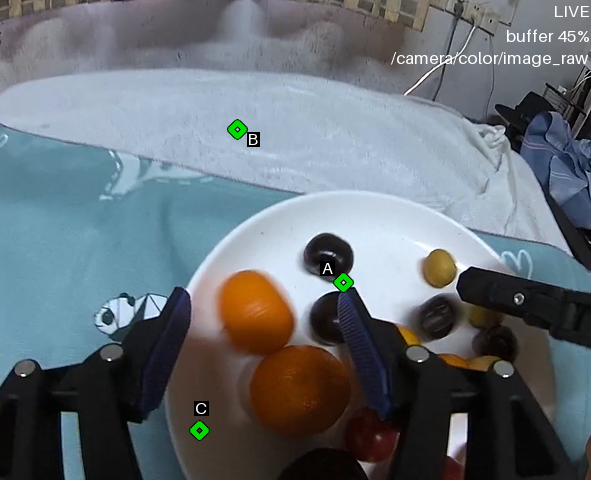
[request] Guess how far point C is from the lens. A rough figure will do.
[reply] 12 centimeters
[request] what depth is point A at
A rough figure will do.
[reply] 21 centimeters
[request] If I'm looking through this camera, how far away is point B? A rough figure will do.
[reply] 32 centimeters
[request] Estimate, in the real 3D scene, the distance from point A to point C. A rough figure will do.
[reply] 13 centimeters
